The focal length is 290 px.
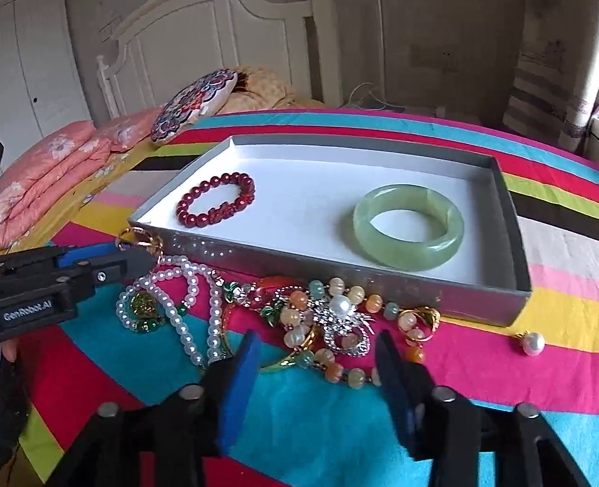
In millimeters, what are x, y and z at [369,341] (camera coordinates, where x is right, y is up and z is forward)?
(36, -50, 142)

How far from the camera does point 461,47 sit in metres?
0.731

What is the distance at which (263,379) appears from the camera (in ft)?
0.454

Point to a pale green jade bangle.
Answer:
(408, 227)

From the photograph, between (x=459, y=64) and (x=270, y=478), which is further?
(x=459, y=64)

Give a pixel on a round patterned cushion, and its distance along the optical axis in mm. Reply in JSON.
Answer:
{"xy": [196, 105], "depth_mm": 810}

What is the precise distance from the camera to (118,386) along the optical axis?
140 mm

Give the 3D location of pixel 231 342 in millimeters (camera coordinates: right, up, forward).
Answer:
(-40, -56, 158)

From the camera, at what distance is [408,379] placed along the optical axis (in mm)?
78

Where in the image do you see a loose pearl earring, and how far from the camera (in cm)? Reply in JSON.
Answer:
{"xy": [531, 343], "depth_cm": 11.3}

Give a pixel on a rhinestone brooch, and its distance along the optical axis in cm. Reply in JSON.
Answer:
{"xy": [345, 328], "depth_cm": 14.3}

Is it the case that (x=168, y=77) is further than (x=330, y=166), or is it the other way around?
(x=168, y=77)

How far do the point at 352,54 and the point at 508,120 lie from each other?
61.0 cm

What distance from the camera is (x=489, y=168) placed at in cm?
22.8

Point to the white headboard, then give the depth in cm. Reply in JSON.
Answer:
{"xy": [220, 43], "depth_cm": 103.8}

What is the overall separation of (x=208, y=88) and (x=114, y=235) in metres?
0.760

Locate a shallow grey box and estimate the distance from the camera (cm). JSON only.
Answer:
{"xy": [511, 219], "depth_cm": 16.2}

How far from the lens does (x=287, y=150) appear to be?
314mm

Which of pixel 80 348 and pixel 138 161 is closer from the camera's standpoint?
pixel 80 348

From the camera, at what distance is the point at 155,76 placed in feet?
4.138

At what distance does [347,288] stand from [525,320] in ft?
0.379

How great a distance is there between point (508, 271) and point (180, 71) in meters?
1.560

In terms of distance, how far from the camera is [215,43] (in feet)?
3.429
